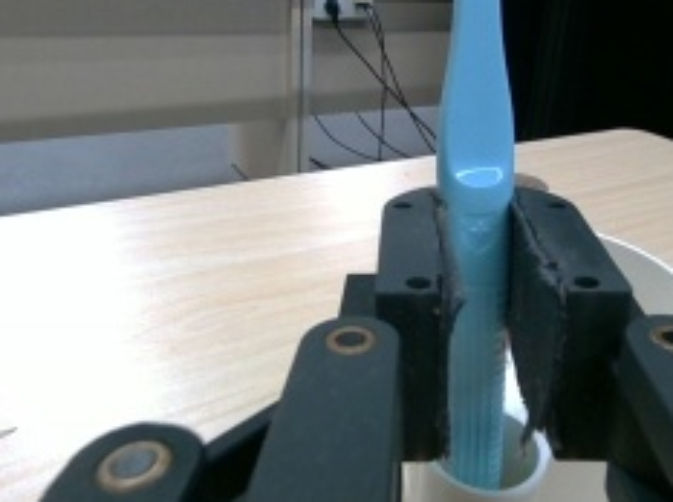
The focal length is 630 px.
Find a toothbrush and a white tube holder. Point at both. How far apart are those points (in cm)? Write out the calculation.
Toothbrush: at (478, 139), depth ≈ 8.7 cm
White tube holder: at (469, 500), depth ≈ 10.1 cm
Difference in the image plane ≈ 5.7 cm
Depth difference = 10.1 - 8.7 = 1.4 cm
Distance = √(difference in the image plane² + depth difference²) = √(5.7² + 1.4²) = 5.9 cm
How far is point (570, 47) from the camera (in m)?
1.438
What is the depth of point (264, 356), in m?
0.281
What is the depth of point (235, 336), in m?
0.293
